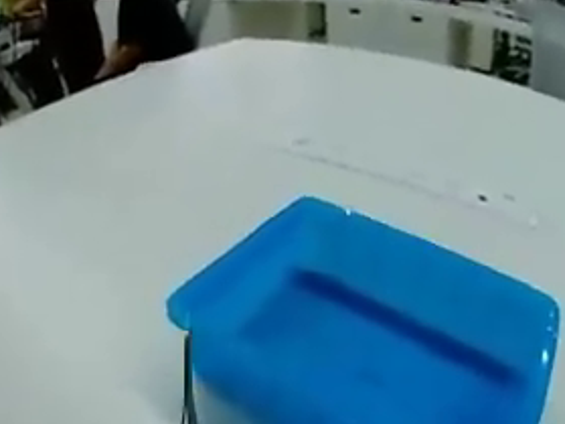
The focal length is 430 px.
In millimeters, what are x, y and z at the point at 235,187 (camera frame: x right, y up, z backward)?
(-41, 22, -383)

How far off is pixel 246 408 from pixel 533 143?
1.715ft

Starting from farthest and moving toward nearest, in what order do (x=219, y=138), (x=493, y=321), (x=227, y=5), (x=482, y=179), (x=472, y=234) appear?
(x=227, y=5)
(x=219, y=138)
(x=482, y=179)
(x=472, y=234)
(x=493, y=321)

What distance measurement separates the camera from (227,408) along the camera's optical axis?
195 mm

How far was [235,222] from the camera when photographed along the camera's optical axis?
336 mm

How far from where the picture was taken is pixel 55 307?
248 millimetres

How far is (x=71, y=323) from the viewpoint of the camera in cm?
23.7

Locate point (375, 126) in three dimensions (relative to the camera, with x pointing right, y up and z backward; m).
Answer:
(0.118, 0.105, -0.518)

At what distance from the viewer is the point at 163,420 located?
0.186 m

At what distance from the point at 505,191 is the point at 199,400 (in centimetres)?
35.1

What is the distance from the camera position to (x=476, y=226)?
339mm

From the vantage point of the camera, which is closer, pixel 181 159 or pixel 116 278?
pixel 116 278

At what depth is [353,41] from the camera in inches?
99.60

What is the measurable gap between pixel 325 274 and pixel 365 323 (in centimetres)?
4.3

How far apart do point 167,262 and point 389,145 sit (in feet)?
0.959

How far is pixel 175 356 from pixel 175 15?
186.9 centimetres

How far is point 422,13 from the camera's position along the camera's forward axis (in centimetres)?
223.3

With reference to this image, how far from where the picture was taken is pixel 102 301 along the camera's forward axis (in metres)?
0.256

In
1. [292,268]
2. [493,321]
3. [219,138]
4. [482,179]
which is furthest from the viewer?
[219,138]

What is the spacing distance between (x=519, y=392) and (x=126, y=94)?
0.682 m

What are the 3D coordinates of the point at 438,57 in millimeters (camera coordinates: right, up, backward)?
(950, 896, -2300)

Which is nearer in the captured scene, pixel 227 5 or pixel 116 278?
pixel 116 278

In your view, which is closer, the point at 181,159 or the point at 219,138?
the point at 181,159
